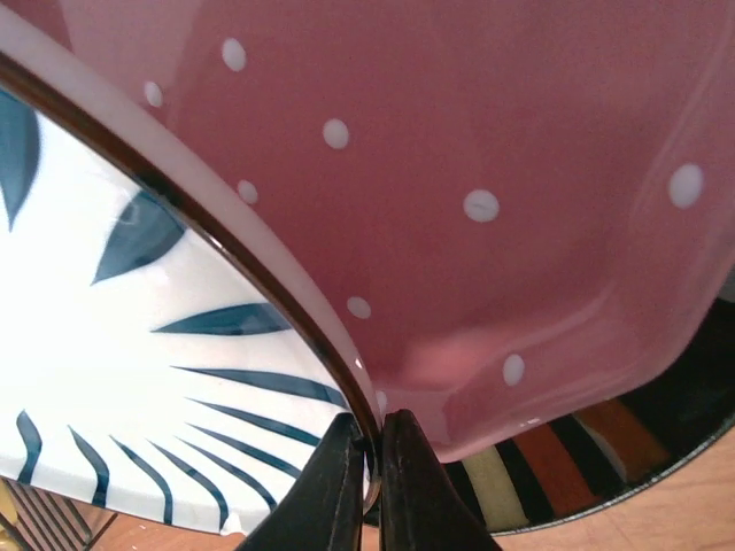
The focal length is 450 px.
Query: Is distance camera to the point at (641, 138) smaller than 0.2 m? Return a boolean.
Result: true
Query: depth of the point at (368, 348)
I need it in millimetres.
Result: Around 124 mm.
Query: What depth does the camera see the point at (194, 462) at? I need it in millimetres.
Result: The camera is 144 mm from the point at (194, 462).
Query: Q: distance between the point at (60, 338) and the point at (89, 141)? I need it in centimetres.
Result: I get 7.6 cm.
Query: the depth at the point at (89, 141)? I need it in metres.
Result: That's 0.055 m.
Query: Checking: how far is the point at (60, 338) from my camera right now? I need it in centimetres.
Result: 11.0 cm.
